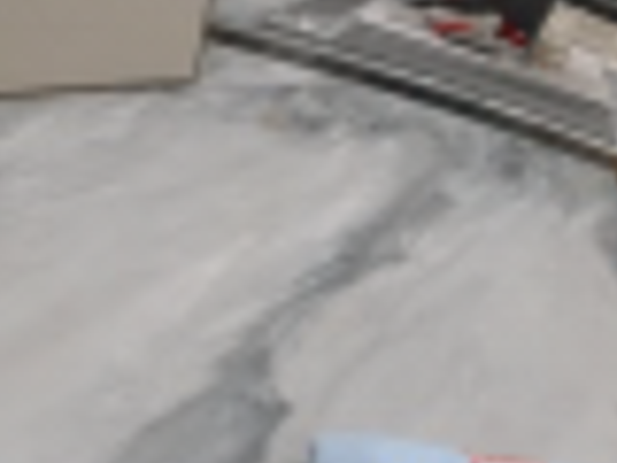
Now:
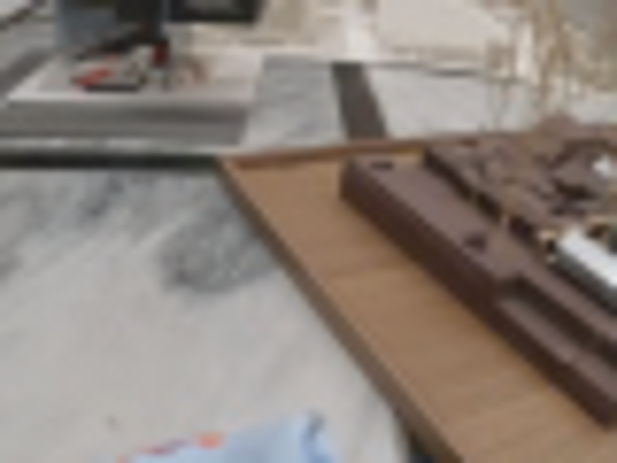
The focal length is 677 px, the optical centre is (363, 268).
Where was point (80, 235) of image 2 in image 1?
[508, 190]
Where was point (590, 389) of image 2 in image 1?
out of view
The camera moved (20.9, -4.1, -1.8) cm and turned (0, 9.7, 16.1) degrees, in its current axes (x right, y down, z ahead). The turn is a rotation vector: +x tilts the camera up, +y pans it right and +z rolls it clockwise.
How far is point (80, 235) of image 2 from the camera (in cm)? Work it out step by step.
In image 1: (508, 190)
Lens distortion: too large to triangulate
Estimated depth ≈ 46.5 cm
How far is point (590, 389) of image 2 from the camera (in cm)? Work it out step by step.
In image 1: out of view, so can't triangulate
Estimated depth ≈ 35.5 cm
